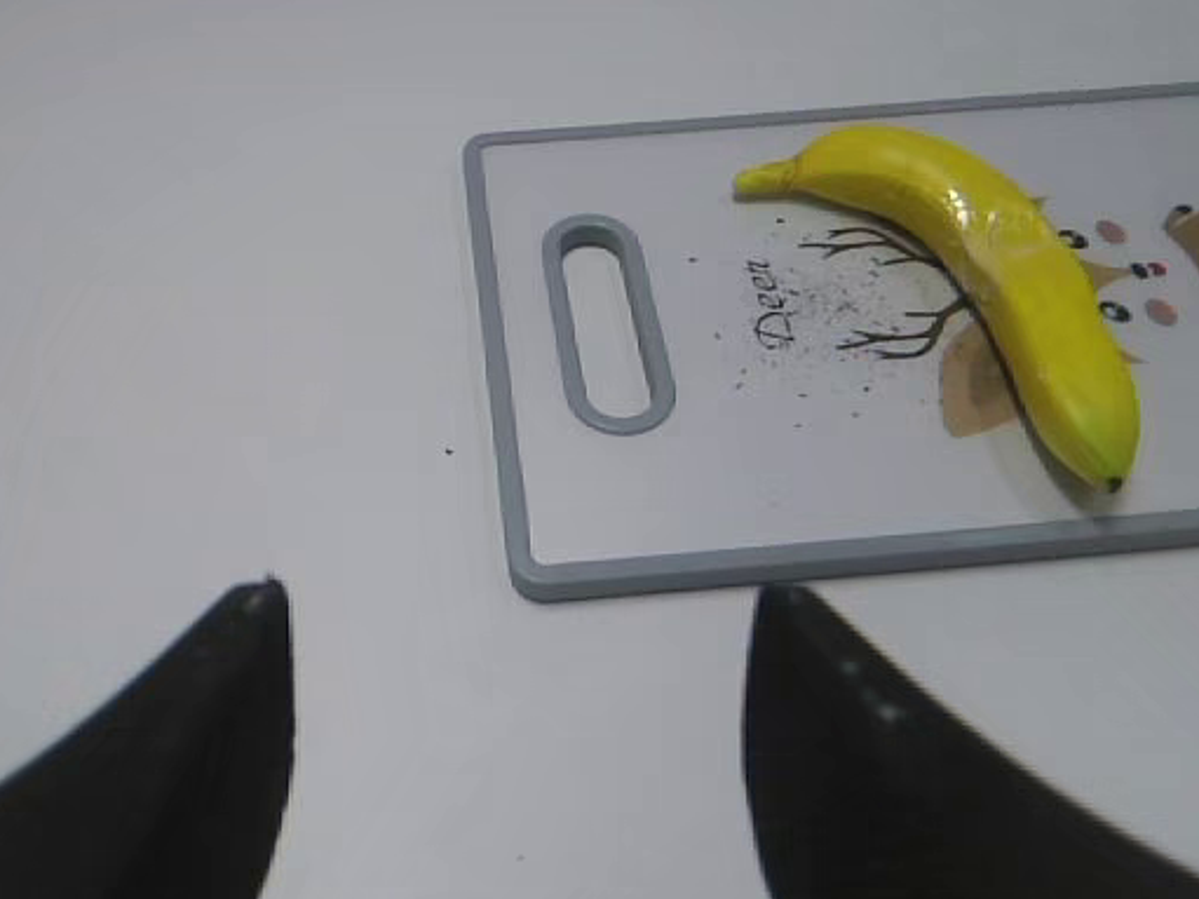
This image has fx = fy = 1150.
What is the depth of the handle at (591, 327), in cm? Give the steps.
Physical size ≈ 4.0 cm
Edges: (556, 336), (656, 312)
Size in the image = √((656 − 556)² + (336 − 312)²) = 103 px
Distance = focal length × physical size ÷ size in the image = 1150 × 4.0 ÷ 103 = 44.7 cm
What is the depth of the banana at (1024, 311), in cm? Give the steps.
Physical size ≈ 16.0 cm
Edges: (816, 141), (1137, 404)
Size in the image = √((1137 − 816)² + (404 − 141)²) = 415 px
Distance = focal length × physical size ÷ size in the image = 1150 × 16.0 ÷ 415 = 44.3 cm
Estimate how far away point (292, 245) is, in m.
0.479
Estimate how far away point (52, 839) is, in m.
0.073
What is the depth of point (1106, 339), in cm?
39.8
